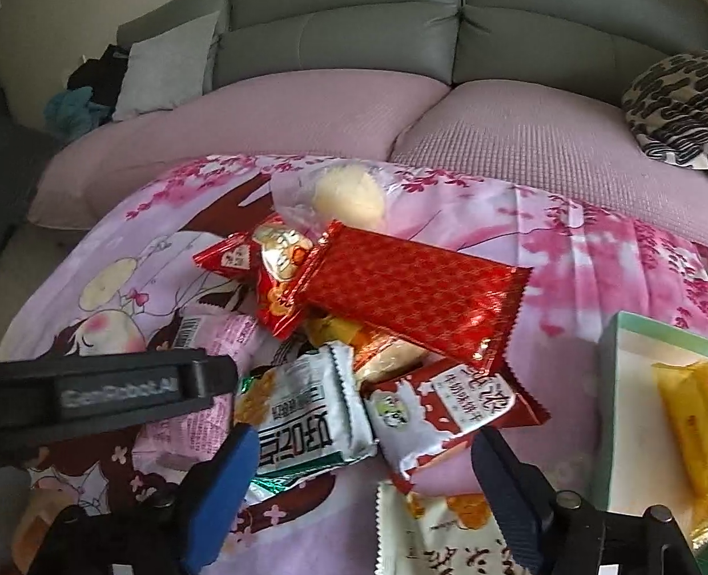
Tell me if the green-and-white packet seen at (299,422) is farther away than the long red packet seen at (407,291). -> No
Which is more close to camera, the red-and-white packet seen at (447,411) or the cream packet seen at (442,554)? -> The cream packet
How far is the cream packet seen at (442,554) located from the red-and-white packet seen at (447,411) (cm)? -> 6.3 cm
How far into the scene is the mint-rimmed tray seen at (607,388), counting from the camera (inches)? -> 5.6 in
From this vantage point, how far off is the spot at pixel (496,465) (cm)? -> 8.4 cm
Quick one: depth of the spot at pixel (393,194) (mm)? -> 315 mm
